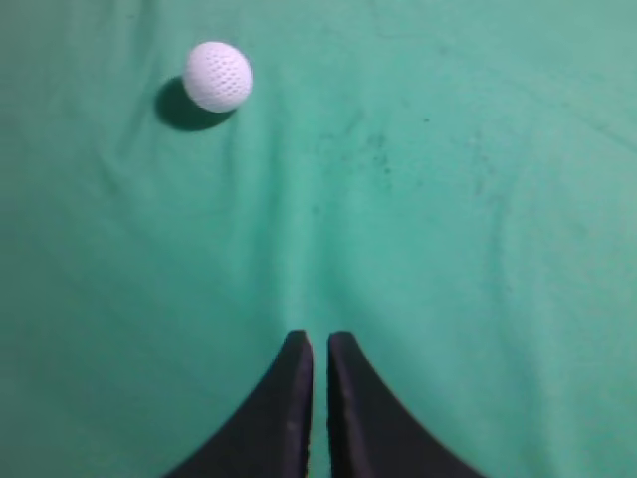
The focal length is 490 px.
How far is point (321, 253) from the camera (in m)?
0.28
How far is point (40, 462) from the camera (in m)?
0.24
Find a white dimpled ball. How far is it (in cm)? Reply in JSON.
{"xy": [217, 77], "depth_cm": 27.7}
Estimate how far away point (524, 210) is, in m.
0.30
